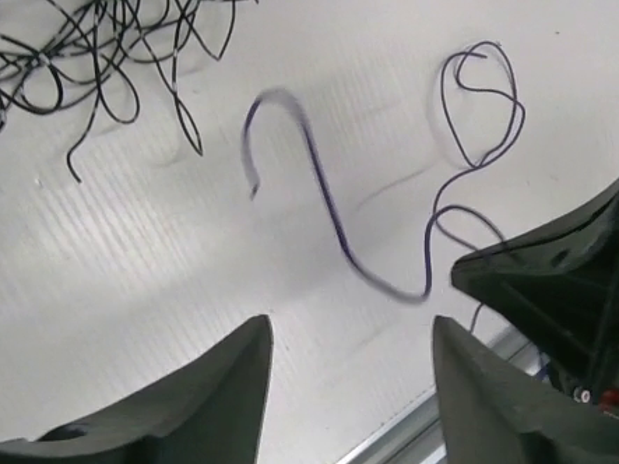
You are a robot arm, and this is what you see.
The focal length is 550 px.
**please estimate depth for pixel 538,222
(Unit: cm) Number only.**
40.8

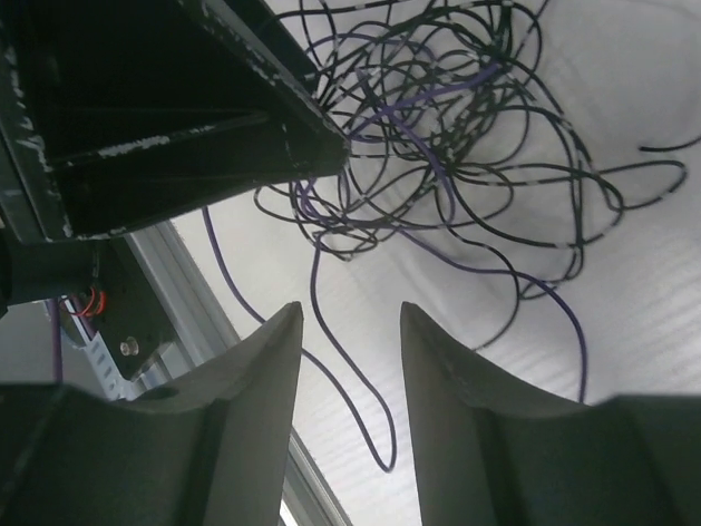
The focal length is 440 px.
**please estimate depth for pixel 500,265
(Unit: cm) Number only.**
17.1

